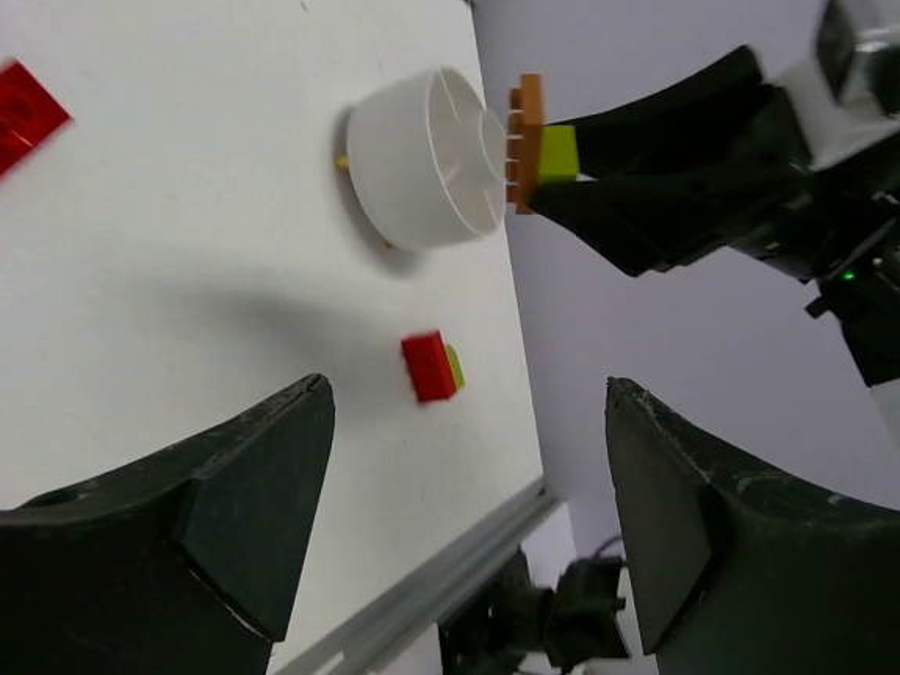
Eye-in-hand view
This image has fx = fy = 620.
depth from camera for the round white bowl near (426, 146)
A rough figure will do. 0.47 m
After going 0.6 m forward, am I still short of the red lego near (426, 354)? Return a boolean. false
hmm, the red lego near (426, 354)... left of my hand or right? left
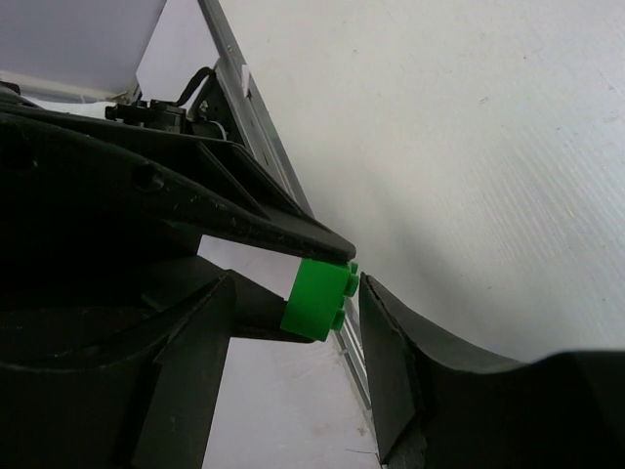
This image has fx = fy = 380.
depth from camera for the green lego near (322, 285)
A rough figure will do. 0.15 m
hmm, the green lego near (322, 285)... left of my hand or right? right
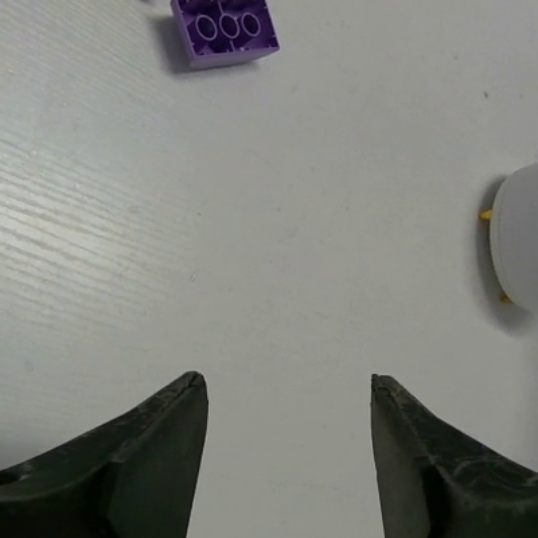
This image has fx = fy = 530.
depth from camera for the purple lego near (225, 31)
A rough figure will do. 0.30 m
hmm, the purple lego near (225, 31)... left of my hand or right? left
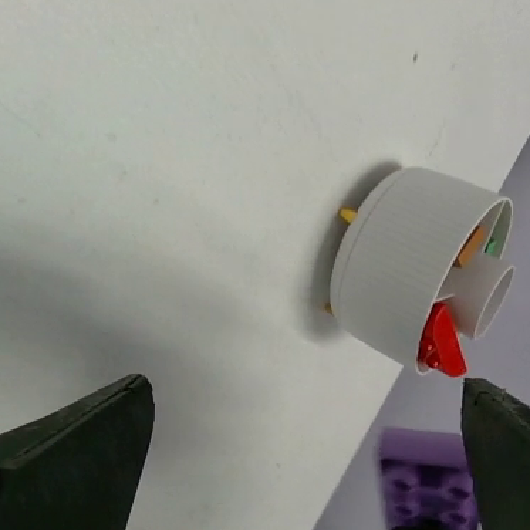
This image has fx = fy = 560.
depth from camera for the purple lego near (428, 488)
A rough figure will do. 0.16 m
hmm, the purple lego near (428, 488)... left of my hand or right? right
